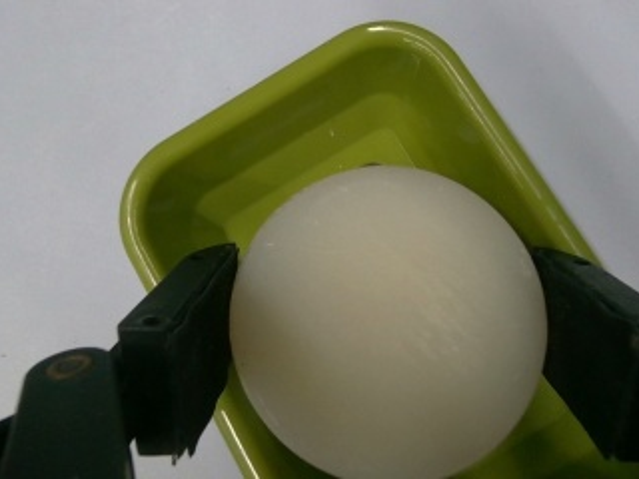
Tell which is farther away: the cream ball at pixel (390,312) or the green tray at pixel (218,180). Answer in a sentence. I think the green tray.
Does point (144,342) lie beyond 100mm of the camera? No
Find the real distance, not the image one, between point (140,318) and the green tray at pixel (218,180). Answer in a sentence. My estimate is 62mm.
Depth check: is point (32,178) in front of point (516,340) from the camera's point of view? No
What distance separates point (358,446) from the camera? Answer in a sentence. It's roughly 76mm from the lens.
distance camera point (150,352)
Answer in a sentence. I'd estimate 64mm.
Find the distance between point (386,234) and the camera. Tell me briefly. About 76mm from the camera.
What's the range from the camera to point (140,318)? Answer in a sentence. Point (140,318) sits about 67mm away.
